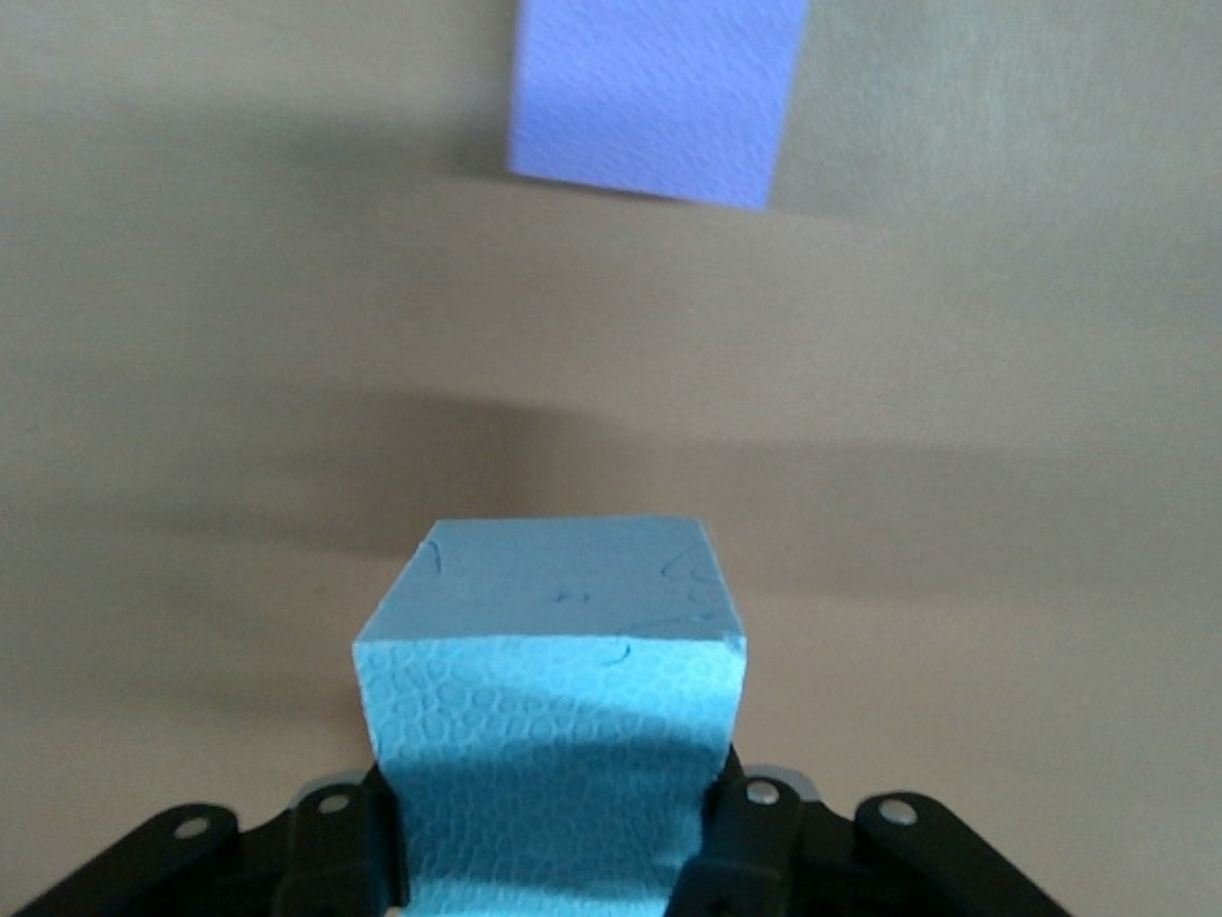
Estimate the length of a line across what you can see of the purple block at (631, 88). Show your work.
Real span ≈ 5.9 cm
Edge pixels: (513, 75), (788, 106)
Span in the image = √((788 − 513)² + (106 − 75)²) = 277 px
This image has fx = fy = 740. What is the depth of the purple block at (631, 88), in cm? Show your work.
Depth = focal length × real span ÷ span in the image = 740 × 5.9 ÷ 277 = 15.8 cm
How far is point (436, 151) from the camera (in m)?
0.218
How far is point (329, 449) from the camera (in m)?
0.261
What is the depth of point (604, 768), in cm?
11.6
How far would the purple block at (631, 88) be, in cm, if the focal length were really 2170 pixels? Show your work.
Depth = focal length × real span ÷ span in the image = 2170 × 5.9 ÷ 277 = 46.2 cm
